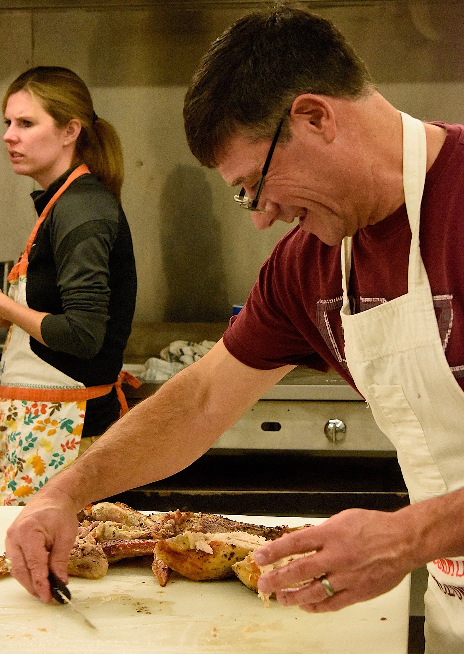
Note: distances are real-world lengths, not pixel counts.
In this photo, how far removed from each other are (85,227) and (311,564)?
152 centimetres

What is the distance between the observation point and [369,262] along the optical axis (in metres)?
1.29

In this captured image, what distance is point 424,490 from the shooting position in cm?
128

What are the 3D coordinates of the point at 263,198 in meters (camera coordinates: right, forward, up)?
(0.06, 1.26, 0.23)

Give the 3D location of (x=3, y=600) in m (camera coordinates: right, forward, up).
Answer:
(-0.43, 1.29, -0.51)

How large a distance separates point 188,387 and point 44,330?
0.78m

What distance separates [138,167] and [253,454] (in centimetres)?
169

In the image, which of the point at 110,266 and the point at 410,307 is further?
the point at 110,266

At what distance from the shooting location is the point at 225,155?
1.23m

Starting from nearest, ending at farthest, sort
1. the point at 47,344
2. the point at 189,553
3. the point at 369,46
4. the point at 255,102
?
the point at 255,102
the point at 189,553
the point at 47,344
the point at 369,46

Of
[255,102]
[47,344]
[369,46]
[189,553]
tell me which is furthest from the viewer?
[369,46]

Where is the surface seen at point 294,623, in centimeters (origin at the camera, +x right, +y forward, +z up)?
(11, 121, -52)

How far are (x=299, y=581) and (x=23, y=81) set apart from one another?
6.52 feet

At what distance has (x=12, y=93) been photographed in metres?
2.39

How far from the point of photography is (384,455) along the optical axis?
2887 millimetres

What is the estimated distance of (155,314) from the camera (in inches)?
149

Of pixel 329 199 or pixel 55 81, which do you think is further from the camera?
pixel 55 81

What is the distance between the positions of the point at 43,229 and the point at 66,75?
0.57m

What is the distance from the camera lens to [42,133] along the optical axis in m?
2.33

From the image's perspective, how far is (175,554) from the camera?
1340mm

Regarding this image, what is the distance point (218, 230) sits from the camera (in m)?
3.73

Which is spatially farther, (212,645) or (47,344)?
(47,344)

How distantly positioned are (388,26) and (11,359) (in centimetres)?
254
